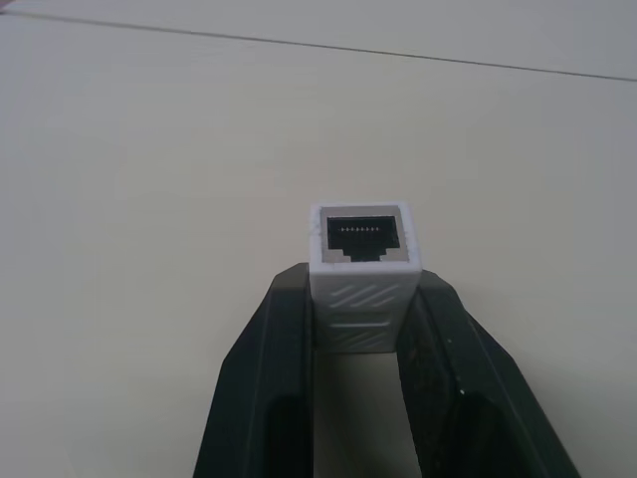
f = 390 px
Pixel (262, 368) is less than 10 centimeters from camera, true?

Yes

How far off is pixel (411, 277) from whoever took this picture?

7.3 centimeters

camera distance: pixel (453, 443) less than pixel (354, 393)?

Yes

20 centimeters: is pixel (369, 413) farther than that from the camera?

No

